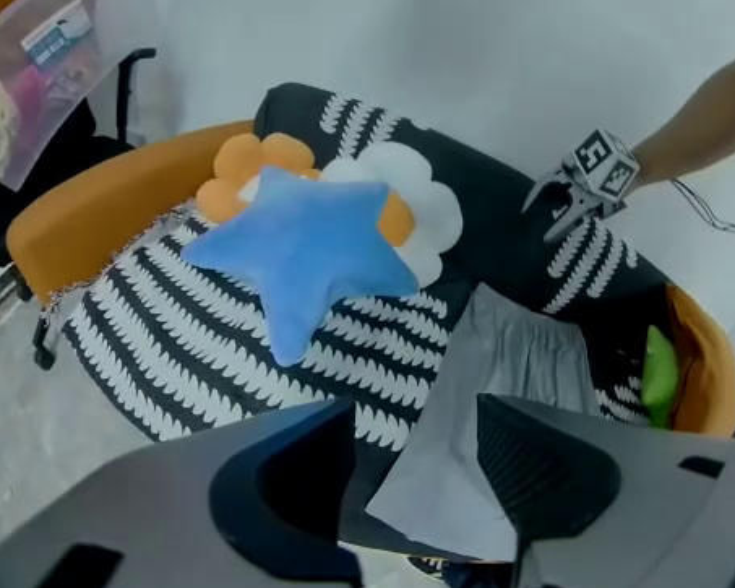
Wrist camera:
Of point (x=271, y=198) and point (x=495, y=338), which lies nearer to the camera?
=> Point (x=271, y=198).
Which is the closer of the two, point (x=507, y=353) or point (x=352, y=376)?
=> Point (x=352, y=376).
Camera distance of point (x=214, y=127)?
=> 49.3cm.
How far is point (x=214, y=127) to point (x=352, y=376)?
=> 64.5cm.
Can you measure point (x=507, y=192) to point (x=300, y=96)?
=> 57.0cm.
